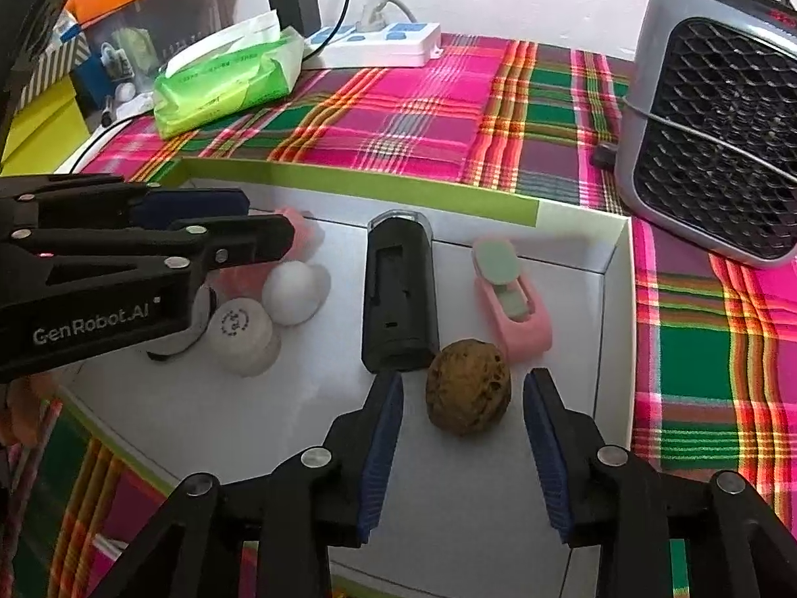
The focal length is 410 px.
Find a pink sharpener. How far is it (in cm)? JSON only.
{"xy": [518, 315], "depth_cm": 14.0}
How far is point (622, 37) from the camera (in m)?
0.378
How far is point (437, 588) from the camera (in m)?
0.099
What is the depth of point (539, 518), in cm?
11.3
